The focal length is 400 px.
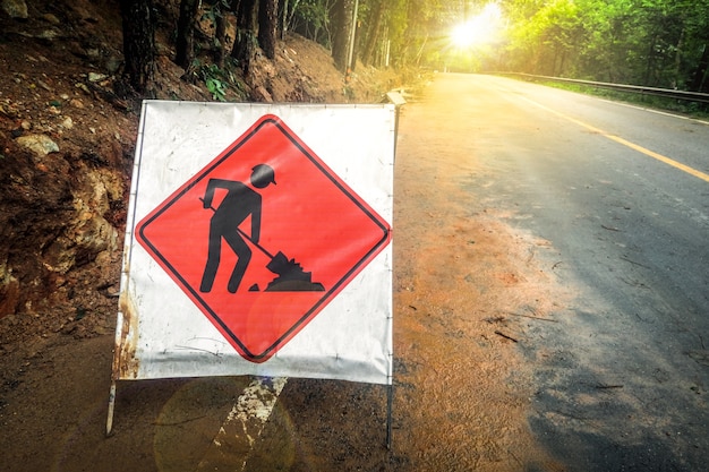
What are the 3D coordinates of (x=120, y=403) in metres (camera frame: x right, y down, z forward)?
(-1.25, 0.90, 2.15)

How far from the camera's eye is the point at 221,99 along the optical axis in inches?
213

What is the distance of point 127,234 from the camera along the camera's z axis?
78.0 inches

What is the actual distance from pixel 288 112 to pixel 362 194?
0.57 m

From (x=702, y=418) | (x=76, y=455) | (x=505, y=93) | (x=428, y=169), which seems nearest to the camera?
(x=76, y=455)

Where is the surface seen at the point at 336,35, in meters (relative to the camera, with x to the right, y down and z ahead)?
(-0.54, -6.11, 12.26)

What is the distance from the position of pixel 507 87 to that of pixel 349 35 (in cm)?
1604

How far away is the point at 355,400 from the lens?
2.26 m

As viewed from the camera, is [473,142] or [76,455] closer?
[76,455]

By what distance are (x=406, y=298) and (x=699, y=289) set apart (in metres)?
2.48

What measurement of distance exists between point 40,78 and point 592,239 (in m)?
5.34

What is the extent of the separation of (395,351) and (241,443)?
111 centimetres

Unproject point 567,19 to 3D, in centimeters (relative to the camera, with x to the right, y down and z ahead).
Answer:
(1944, -1970, 3662)

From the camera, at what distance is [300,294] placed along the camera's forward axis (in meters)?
2.01

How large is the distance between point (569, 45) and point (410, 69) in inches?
709

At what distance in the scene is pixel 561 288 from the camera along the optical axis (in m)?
3.41

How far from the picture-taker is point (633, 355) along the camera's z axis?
2.63 meters

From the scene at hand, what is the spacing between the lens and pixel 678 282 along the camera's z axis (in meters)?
3.47

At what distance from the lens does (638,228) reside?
14.6 feet

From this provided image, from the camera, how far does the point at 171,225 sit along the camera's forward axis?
2.01m

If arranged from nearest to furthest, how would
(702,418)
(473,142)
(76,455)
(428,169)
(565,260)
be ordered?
(76,455) < (702,418) < (565,260) < (428,169) < (473,142)

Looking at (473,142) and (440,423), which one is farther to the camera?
(473,142)
